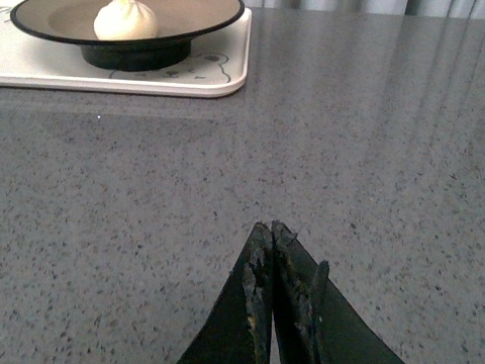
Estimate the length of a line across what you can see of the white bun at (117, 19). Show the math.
Physical size ≈ 5.7 cm
Opposite edges: (95, 19), (156, 19)
Size in pixels = 156 - 95 = 61 px
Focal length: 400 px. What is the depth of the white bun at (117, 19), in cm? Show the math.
Depth = focal length * physical size / size in pixels = 400 * 5.7 / 61 = 37.4 cm
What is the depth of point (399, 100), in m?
0.367
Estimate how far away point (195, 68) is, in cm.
41.0
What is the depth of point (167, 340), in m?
0.164
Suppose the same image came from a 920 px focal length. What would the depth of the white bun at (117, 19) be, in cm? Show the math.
Depth = focal length * physical size / size in pixels = 920 * 5.7 / 61 = 86.0 cm
